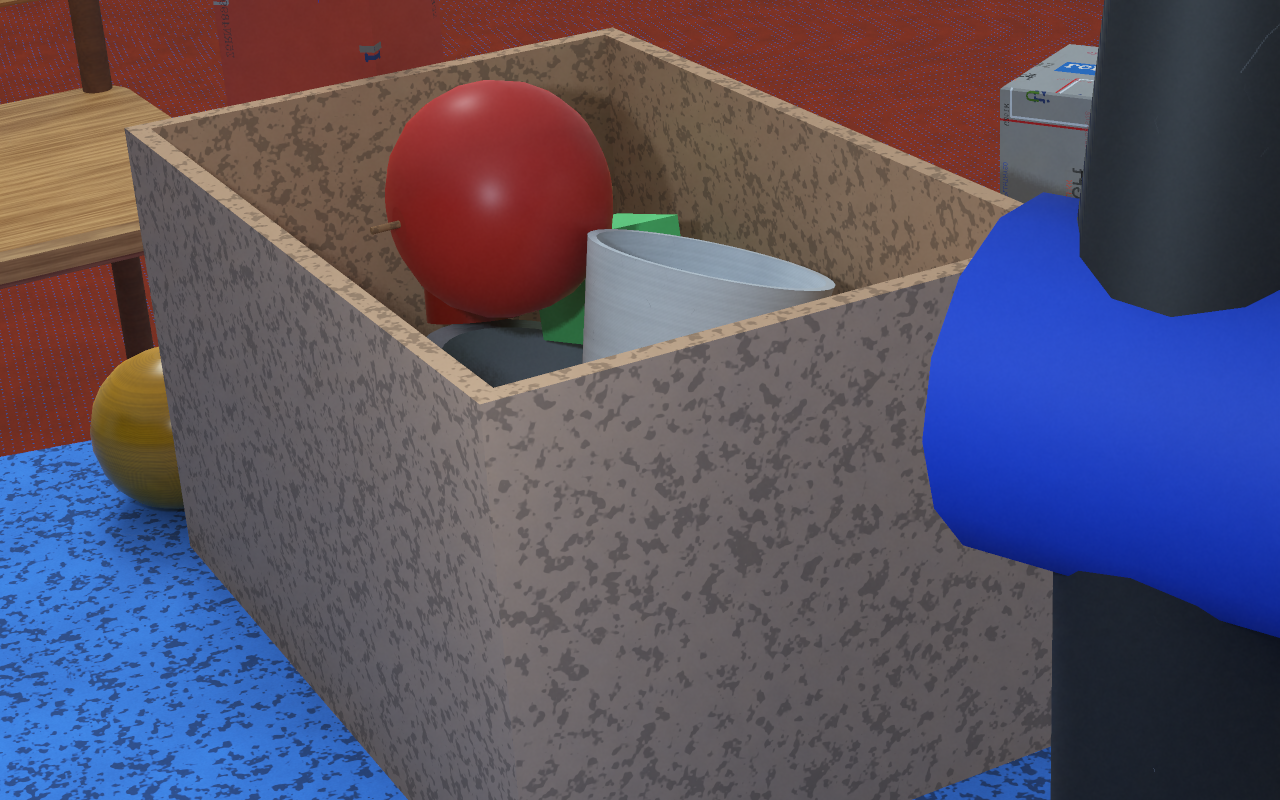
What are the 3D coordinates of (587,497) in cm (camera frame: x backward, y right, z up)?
(-63.2, -1.4, -2.6)

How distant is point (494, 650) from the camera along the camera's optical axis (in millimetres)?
642

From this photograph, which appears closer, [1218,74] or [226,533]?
[1218,74]

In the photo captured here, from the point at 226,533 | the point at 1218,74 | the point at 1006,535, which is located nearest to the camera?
the point at 1218,74

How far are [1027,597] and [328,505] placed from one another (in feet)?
0.72

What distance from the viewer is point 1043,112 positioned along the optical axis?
0.86 meters

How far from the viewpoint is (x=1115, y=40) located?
0.50 meters

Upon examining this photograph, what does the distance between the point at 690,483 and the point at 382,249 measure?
11.62 inches

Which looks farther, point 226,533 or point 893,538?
point 226,533

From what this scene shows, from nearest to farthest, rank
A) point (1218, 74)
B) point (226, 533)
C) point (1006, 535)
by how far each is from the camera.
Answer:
point (1218, 74)
point (1006, 535)
point (226, 533)

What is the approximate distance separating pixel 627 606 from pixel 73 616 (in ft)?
0.99

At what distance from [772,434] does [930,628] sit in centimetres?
9.5

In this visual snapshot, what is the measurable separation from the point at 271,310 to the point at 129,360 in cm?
21.0

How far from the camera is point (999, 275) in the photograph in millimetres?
517

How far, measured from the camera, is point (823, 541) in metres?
0.68

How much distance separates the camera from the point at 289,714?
79.9 centimetres

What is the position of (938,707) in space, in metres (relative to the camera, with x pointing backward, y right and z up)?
(-0.722, 0.091, -0.094)

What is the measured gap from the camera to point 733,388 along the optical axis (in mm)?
644

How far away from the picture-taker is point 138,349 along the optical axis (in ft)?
7.68

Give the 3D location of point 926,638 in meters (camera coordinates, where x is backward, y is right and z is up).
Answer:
(-0.710, 0.086, -0.072)

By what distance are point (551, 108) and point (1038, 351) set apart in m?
0.31

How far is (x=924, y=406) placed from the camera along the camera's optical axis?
0.68 m
